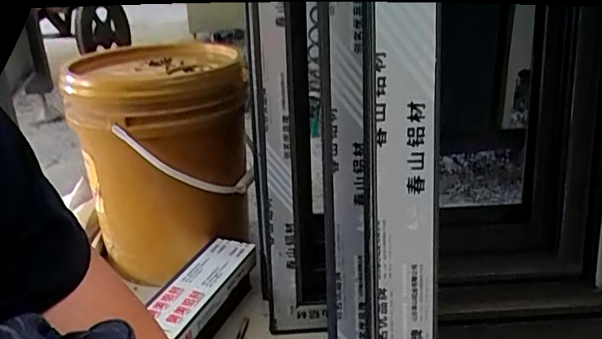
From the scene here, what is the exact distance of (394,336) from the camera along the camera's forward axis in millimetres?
459

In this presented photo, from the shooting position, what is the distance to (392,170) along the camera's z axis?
0.427 m

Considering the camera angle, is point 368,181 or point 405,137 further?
point 368,181

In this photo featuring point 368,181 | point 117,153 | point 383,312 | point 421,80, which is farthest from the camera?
point 117,153

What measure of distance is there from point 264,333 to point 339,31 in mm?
490

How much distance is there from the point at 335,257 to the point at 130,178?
1.210ft

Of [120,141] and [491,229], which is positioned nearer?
[120,141]

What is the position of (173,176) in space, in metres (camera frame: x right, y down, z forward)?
(-0.191, 0.010, 0.833)

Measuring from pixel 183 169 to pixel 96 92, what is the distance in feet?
0.572

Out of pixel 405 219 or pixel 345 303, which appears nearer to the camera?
pixel 405 219

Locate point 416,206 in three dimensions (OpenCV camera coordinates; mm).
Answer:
(90, 28, 433)

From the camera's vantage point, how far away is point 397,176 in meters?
0.426

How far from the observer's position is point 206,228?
92.9cm

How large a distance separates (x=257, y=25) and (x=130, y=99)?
0.237 meters

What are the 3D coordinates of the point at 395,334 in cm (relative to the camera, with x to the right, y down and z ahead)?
(7.7, 13.5, 45.9)

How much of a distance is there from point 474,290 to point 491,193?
0.344 metres

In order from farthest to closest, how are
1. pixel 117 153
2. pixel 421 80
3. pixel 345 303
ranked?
1. pixel 117 153
2. pixel 345 303
3. pixel 421 80

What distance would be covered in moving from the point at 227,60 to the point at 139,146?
211mm

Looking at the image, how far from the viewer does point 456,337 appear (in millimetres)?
737

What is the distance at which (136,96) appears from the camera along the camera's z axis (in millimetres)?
822

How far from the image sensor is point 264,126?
74.6 centimetres

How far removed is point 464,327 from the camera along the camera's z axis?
2.476 feet

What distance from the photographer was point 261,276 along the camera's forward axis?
0.910m
